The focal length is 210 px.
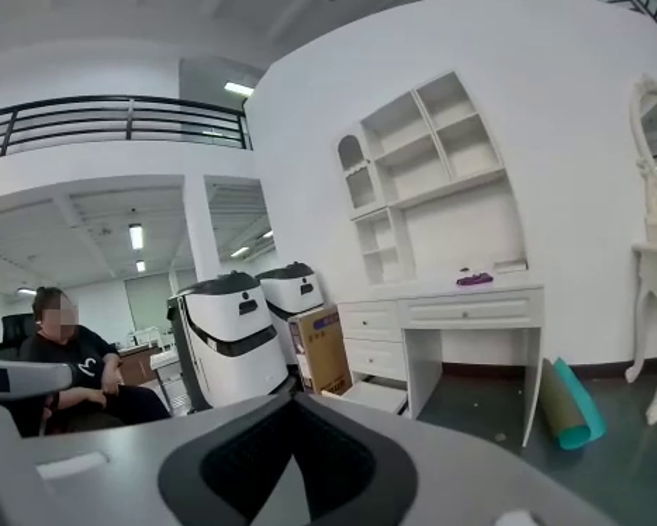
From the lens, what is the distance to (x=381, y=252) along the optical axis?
1.649 meters

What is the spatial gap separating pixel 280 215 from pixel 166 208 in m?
1.978

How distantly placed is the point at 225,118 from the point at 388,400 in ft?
11.903

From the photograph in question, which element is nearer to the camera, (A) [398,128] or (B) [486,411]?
(B) [486,411]

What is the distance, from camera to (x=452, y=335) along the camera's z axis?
134.8 cm

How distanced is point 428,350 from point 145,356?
3.703 metres

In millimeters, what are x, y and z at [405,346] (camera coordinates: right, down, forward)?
(385, 397, 965)

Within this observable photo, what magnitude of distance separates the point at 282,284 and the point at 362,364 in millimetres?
865

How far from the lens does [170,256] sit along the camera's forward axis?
4.306 m

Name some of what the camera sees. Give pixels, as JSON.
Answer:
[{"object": "teal rolled mat", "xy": [569, 407]}]

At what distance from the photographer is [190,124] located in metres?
2.138

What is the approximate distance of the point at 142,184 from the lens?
67.87 inches

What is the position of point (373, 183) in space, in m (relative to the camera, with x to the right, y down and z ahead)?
(0.291, -0.510, 1.345)

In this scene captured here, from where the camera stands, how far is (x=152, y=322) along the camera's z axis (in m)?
4.108

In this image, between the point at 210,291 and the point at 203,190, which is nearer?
the point at 210,291

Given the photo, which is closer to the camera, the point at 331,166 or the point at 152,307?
the point at 331,166

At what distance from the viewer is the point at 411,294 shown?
36.83 inches

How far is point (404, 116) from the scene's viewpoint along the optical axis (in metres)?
1.330
